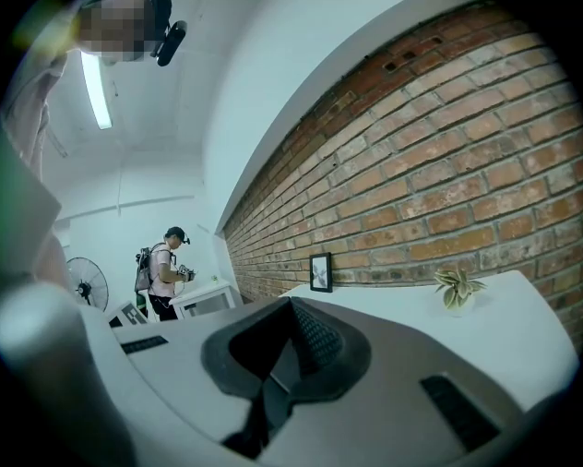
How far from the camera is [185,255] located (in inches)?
68.81

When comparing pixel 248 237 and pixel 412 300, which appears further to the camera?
pixel 248 237

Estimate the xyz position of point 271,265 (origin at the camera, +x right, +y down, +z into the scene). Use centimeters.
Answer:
(-13.7, 22.0, 94.4)

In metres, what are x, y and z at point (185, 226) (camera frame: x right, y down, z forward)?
(-1.601, -0.100, 1.826)

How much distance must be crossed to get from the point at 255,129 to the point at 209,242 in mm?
1892

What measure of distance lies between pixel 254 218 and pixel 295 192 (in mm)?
519

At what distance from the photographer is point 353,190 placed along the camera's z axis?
415 mm

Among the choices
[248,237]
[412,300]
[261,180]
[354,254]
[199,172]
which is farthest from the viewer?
[199,172]

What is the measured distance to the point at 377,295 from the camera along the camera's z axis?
0.36 meters

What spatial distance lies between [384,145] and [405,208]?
18.5 centimetres

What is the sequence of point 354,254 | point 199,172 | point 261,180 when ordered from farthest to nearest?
point 199,172
point 261,180
point 354,254

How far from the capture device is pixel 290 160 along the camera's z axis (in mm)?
617

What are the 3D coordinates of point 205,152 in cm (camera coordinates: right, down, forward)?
(-133.4, -124.0, 177.2)

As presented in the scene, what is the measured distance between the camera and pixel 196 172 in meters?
2.05

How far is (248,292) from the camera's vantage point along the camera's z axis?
1.56 meters

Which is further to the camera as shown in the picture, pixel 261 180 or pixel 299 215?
pixel 261 180

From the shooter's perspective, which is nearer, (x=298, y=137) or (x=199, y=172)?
(x=298, y=137)

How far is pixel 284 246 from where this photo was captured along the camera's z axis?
2.550 ft

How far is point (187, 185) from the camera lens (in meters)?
1.93

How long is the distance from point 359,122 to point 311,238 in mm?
472

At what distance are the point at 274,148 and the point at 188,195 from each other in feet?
6.75

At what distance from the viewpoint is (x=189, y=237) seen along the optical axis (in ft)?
6.00

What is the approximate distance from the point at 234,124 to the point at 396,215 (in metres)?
1.03
